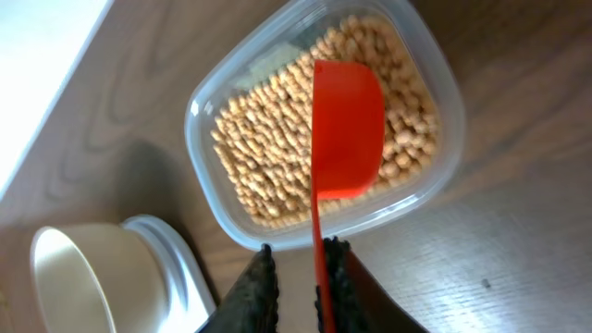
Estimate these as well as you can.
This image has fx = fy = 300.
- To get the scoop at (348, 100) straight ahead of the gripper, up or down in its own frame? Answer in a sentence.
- To aim directly at the scoop at (348, 100), the end effector must shift, in its own frame, up.
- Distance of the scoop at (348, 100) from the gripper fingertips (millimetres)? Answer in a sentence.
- The scoop at (348, 100) is located 78 millimetres from the end effector's fingertips.
